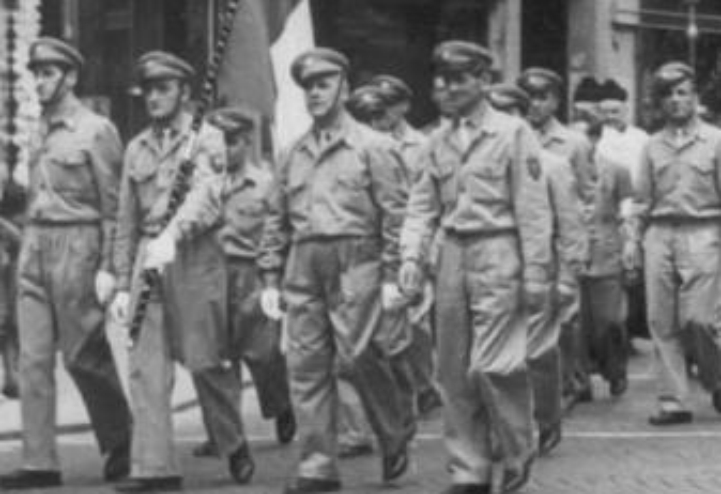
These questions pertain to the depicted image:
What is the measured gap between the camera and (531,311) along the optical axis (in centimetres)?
1168

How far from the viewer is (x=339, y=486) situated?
11.9 m

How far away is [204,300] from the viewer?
1218 cm

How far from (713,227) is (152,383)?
4149 mm

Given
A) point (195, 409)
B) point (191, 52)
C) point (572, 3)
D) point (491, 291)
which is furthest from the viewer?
point (572, 3)

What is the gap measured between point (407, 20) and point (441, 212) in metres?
17.0

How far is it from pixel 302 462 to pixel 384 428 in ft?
1.41

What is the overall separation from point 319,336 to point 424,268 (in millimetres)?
544

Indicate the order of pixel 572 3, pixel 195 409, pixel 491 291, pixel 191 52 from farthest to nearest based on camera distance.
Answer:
pixel 572 3 → pixel 191 52 → pixel 195 409 → pixel 491 291

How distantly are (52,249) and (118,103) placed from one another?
9421 mm

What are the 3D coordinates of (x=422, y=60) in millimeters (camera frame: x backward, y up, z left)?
(-29072, 1935, -645)

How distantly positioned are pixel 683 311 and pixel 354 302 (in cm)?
341

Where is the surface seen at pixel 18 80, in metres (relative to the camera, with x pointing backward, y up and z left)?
(-18.55, 1.10, 2.26)

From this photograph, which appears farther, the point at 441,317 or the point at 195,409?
the point at 195,409

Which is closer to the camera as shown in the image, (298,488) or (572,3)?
(298,488)

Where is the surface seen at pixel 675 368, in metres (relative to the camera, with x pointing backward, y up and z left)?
(-14.78, -0.65, -1.66)

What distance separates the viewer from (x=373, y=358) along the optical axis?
473 inches

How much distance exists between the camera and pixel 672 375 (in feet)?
48.4

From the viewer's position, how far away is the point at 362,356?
12.0 m

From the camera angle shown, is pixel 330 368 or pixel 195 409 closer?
pixel 330 368

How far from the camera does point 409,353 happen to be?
14636 mm

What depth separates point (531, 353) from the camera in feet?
41.3

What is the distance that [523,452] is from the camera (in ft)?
38.0
